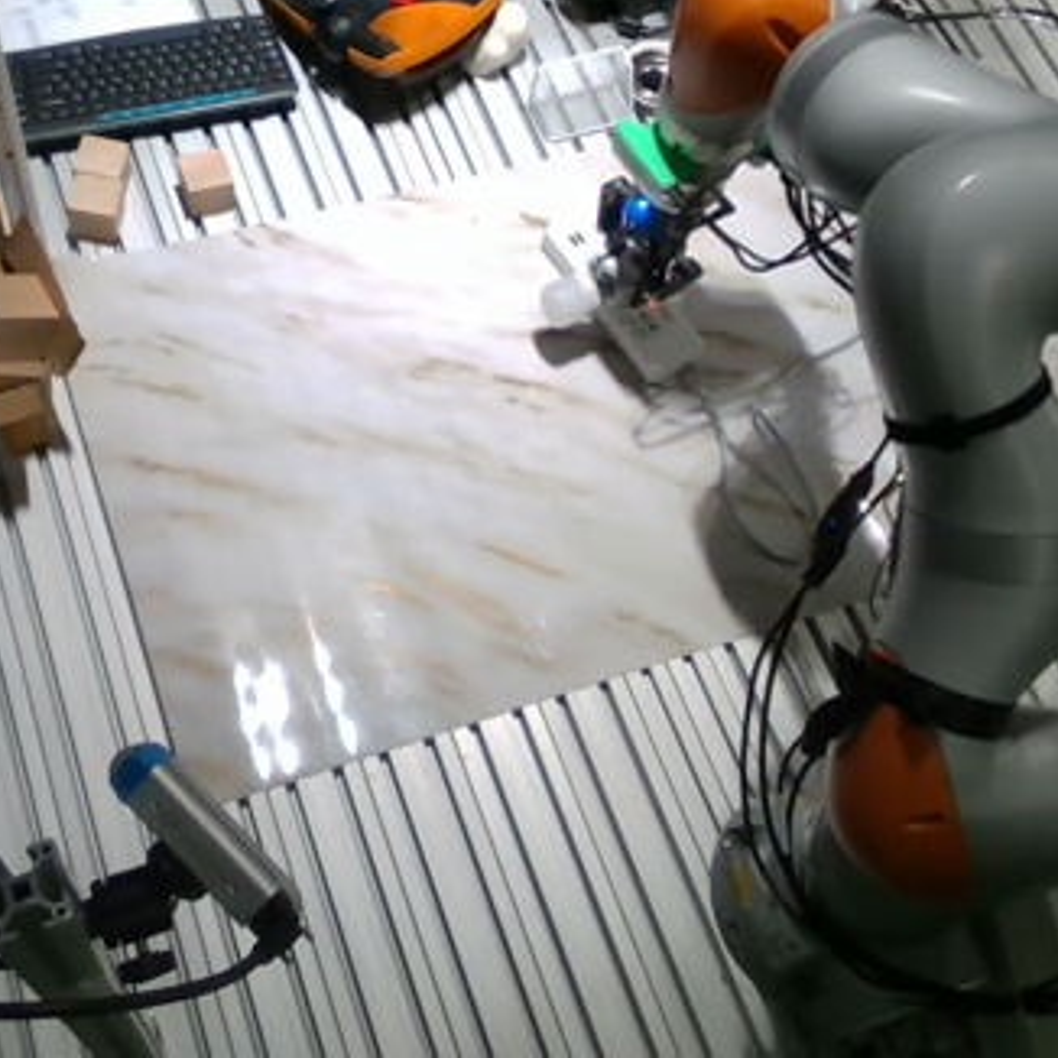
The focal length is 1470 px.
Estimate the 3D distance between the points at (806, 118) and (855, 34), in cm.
7.0
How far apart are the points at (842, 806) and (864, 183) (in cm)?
43.0
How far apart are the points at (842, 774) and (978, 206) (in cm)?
38.1
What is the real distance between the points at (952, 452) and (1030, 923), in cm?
32.9
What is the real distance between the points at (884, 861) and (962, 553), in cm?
21.1
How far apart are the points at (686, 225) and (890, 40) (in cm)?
40.1
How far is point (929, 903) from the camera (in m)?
0.97
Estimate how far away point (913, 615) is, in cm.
96.6
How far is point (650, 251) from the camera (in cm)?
146.9
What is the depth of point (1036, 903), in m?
0.97
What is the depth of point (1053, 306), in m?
0.89
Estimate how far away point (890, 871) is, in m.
0.97
